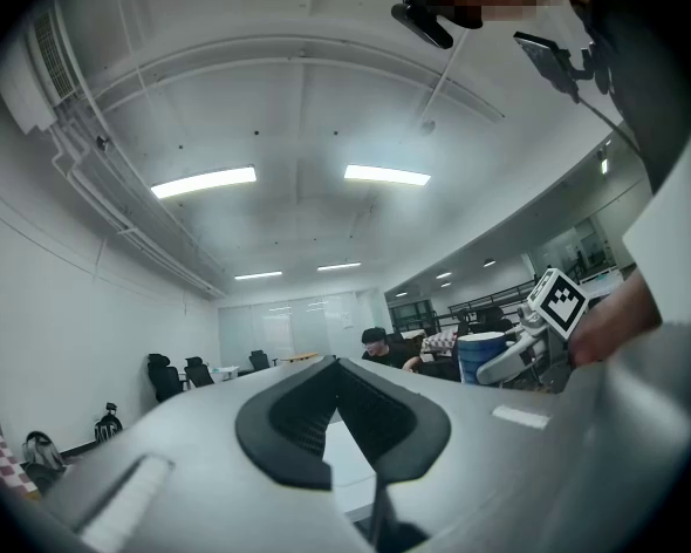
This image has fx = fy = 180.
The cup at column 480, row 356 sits 0.7 feet from the camera.
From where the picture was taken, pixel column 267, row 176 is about 8.6 feet away.
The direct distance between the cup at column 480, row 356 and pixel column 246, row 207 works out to 13.1 feet.
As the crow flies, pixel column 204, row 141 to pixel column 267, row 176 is 3.8 feet.
